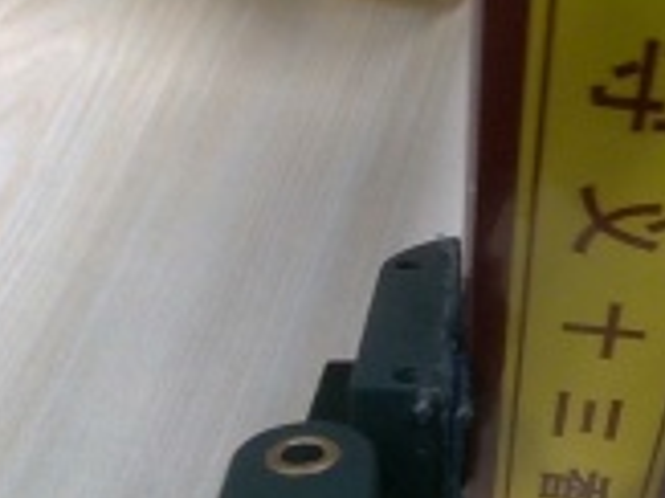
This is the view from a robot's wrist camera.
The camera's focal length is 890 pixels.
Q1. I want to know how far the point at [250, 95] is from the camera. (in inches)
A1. 10.4

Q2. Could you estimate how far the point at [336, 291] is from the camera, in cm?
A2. 21.8

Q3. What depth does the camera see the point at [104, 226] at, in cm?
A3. 23.7

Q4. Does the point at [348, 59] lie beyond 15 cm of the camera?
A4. Yes.

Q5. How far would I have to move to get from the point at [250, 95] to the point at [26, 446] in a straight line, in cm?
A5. 11.5

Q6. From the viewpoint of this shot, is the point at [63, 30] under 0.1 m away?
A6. No.

